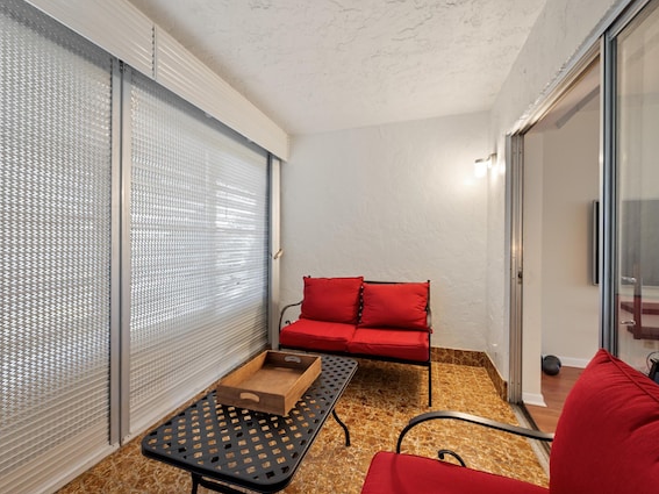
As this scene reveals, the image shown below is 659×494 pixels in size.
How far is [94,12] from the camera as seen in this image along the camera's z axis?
1453mm

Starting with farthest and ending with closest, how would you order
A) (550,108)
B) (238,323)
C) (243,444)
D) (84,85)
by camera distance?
(238,323), (550,108), (84,85), (243,444)

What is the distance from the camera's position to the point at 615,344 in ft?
4.11

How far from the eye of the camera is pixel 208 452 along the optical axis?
3.38 ft

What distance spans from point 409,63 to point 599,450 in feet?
7.83

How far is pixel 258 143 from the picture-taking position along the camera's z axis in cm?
301

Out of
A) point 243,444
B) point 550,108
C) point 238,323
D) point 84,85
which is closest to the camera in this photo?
point 243,444

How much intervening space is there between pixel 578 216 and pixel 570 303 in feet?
2.86

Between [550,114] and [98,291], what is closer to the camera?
[98,291]

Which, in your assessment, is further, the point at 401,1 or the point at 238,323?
the point at 238,323

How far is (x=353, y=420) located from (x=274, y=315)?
170cm

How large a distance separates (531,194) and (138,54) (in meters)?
2.85

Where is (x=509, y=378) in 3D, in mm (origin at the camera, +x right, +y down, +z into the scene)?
(1377, 1011, 2379)

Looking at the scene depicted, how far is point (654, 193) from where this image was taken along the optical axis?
42.6 inches

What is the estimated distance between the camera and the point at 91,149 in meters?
1.59

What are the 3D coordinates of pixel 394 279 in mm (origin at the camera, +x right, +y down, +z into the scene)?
(708, 361, 3353)

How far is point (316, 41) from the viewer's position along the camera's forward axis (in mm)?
1978

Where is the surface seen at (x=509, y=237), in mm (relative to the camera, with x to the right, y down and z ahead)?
(1392, -72, 2405)

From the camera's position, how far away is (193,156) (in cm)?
236

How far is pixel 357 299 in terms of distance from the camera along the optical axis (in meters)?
3.01

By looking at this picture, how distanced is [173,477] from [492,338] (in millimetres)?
2674

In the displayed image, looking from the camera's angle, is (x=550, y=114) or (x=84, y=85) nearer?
(x=84, y=85)

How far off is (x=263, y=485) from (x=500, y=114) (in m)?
3.06
